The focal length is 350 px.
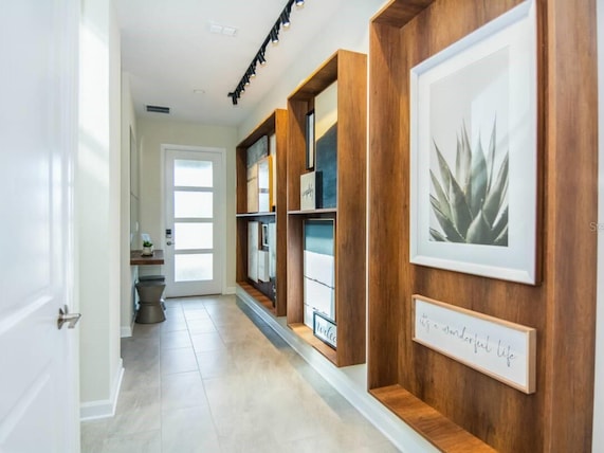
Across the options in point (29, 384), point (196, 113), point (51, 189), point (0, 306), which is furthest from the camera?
point (196, 113)

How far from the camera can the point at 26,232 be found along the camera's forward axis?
1.02 metres

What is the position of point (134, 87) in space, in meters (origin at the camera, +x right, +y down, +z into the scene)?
(-1.96, -1.63, 4.16)

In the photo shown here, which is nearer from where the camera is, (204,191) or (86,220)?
(86,220)

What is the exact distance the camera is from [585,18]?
1009 millimetres

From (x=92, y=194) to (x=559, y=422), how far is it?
8.38 feet

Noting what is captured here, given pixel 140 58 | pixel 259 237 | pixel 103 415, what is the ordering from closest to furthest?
pixel 103 415
pixel 140 58
pixel 259 237

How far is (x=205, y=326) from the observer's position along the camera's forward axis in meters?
4.12

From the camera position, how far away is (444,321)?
145 centimetres

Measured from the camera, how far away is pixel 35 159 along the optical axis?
108 cm

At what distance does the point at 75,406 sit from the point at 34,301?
0.71m

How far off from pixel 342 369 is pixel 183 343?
1819mm

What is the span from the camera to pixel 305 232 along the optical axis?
2801mm

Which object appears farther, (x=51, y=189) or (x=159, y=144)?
(x=159, y=144)

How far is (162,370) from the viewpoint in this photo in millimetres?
2914

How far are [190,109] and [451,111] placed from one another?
14.1 ft

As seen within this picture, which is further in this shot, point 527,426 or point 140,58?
point 140,58

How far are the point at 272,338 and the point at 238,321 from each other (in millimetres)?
771

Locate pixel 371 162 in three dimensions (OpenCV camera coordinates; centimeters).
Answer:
(34, -31, 173)

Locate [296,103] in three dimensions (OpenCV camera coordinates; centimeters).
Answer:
(-4, -96, 275)

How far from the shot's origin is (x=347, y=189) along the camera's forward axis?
2.05m

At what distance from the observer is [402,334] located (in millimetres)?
1743

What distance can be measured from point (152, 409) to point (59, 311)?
4.44 ft
